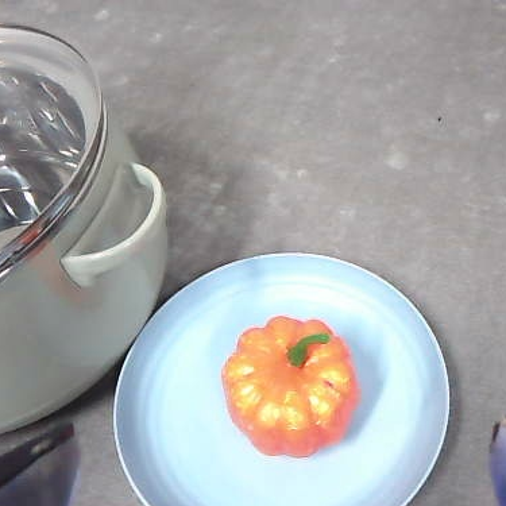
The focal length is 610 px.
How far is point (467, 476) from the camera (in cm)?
34.6
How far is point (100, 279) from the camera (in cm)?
33.0
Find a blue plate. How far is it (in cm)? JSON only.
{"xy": [243, 505], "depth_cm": 34.8}
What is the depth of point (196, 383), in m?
0.392
